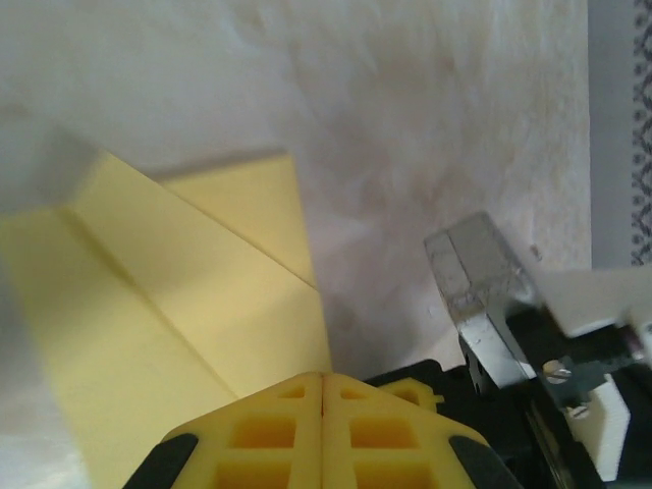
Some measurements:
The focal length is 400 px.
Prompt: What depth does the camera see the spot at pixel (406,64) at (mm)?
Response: about 216 millimeters

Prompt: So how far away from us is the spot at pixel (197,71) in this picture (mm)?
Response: about 131 millimeters

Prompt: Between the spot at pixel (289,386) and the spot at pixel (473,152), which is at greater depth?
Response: the spot at pixel (473,152)

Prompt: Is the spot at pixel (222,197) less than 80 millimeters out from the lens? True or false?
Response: false

